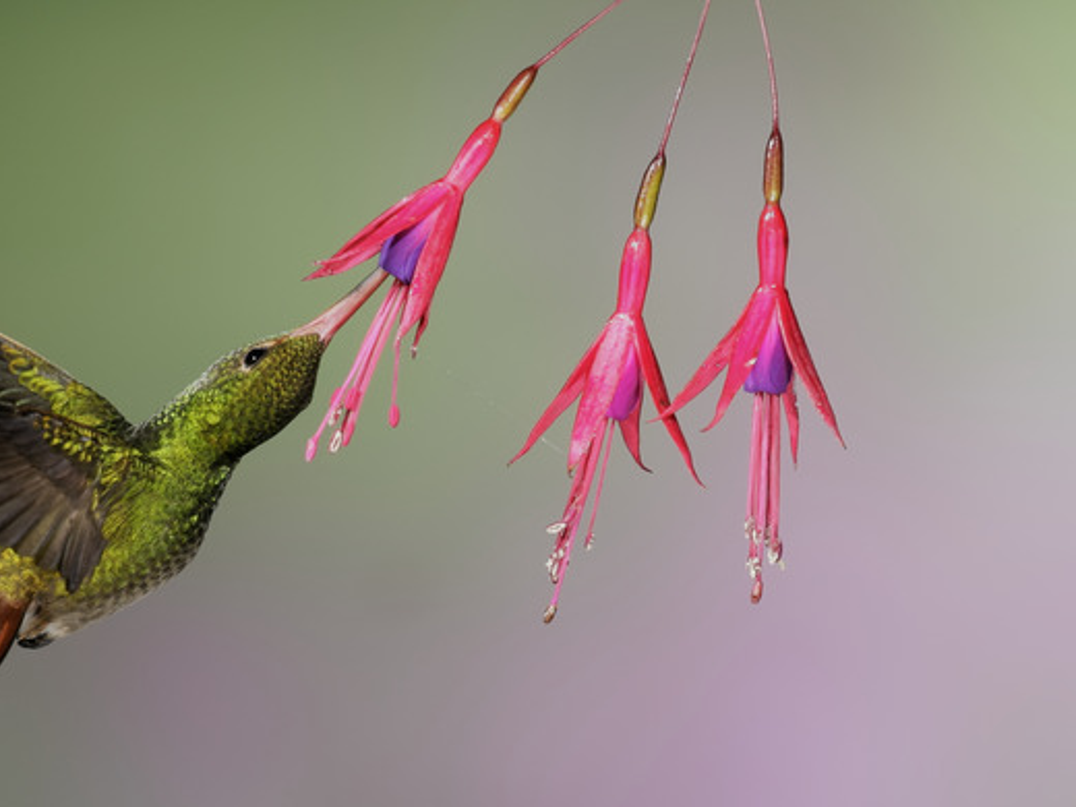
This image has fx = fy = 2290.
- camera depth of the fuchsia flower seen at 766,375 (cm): 31.2
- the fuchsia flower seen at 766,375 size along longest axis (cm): 6.5
